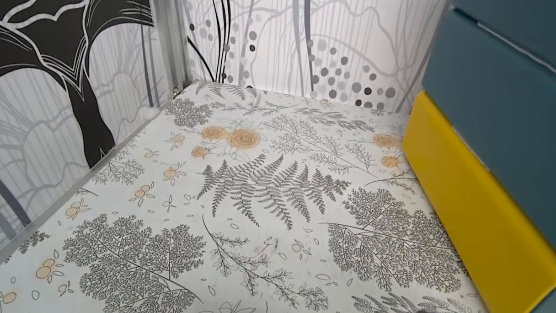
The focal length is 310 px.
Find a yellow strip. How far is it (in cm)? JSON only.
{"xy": [516, 269], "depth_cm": 19.1}
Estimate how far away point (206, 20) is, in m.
0.491
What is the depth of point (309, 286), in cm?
23.6
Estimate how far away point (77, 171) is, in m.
0.370
